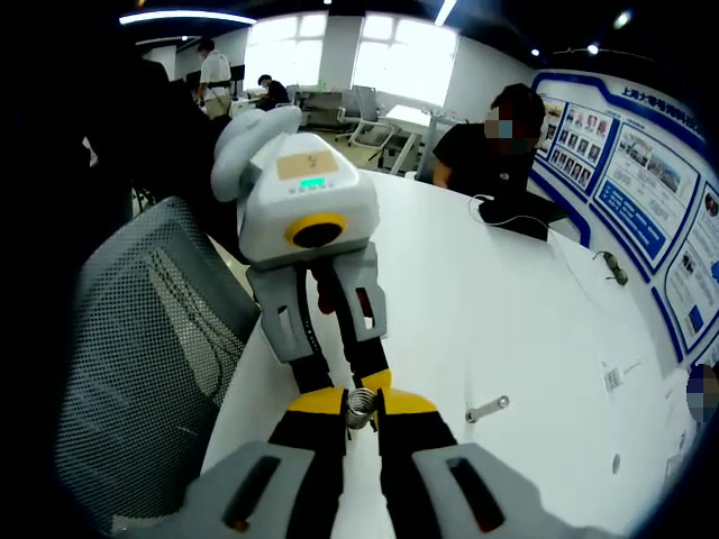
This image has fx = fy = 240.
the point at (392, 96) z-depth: 3258mm
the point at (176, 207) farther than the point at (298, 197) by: 70mm
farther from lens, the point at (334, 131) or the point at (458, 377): the point at (334, 131)
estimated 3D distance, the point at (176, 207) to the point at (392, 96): 4473mm
